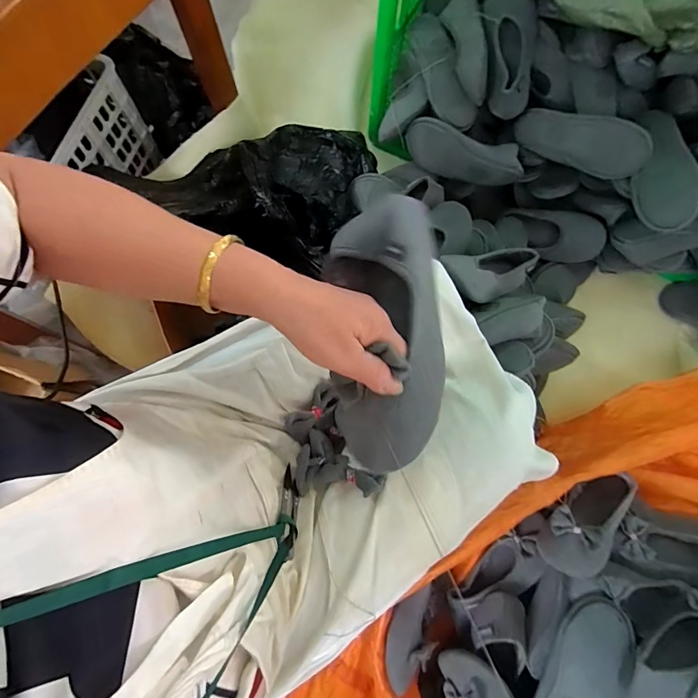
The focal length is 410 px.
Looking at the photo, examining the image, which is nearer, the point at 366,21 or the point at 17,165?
the point at 17,165

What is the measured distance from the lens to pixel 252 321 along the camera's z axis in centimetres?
47.5

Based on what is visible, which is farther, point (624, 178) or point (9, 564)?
point (624, 178)

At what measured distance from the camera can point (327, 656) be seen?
421 millimetres

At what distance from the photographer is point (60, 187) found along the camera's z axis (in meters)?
0.278

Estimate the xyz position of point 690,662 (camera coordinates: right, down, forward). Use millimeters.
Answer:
(465, 428, 561)

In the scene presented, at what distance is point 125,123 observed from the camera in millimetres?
844

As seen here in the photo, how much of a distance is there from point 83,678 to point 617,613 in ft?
2.448

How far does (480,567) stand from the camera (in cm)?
75.4

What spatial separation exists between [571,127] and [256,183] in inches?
23.84

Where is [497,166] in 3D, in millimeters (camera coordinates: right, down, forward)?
(287, -351, 792)

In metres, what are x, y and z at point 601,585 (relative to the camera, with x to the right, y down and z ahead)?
(0.401, 0.375, 0.652)

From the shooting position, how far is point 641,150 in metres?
0.753

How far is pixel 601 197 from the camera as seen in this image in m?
0.843

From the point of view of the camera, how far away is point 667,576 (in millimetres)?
668

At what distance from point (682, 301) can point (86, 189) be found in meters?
1.141

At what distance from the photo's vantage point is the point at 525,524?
73.7 cm

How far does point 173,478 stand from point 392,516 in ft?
0.749

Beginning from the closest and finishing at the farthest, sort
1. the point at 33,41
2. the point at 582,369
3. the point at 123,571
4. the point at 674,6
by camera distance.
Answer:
the point at 123,571 < the point at 33,41 < the point at 674,6 < the point at 582,369

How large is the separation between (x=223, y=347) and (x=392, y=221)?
0.239 meters

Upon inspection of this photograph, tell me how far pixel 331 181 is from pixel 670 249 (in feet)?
2.269

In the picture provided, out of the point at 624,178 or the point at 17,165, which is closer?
the point at 17,165

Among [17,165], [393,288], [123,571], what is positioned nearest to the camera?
[123,571]
